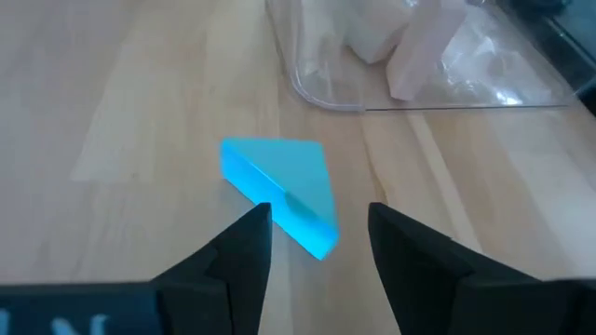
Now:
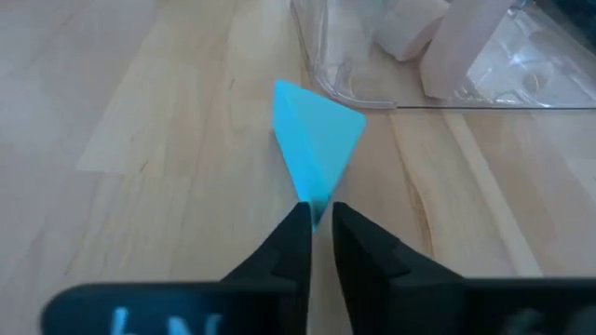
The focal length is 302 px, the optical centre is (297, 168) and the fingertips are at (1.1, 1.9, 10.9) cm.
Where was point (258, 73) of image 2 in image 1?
[237, 78]
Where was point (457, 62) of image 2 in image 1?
[420, 66]
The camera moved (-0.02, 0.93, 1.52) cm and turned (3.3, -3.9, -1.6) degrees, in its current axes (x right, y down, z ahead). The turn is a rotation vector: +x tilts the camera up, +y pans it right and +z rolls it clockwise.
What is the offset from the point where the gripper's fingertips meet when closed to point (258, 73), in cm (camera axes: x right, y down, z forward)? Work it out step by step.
In image 1: (237, 78)
Lens distortion: small
Without the rotation = (237, 78) rotated by (-3.3, 3.9, 1.6) degrees = (261, 96)
Parallax in y = 96 − 73 = 23 px
Pixels from centre = 96 − 168 = -72 px
Depth = (focal length × move down − pixels from centre × move ahead) ÷ parallax = (302 × 0.93 − (-72) × 1.52) ÷ 23 = (280.86 − (-109.44)) ÷ 23 = 390.3 ÷ 23 = 17.0 cm
Right of the camera = (x − centre x) × depth ÷ focal length = (258 − 297) × 17.0 ÷ 302 = -2.2 cm
Down from the camera = (y − centre y) × depth ÷ focal length = (73 − 168) × 17.0 ÷ 302 = -5.3 cm
Offset = (right, down, depth) − fingertips = (-2.2, -5.3, 17.0) − (1.1, 1.9, 10.9) = (-3.3, -7.2, 6.1) cm
Is that point where the fingertips would close? no
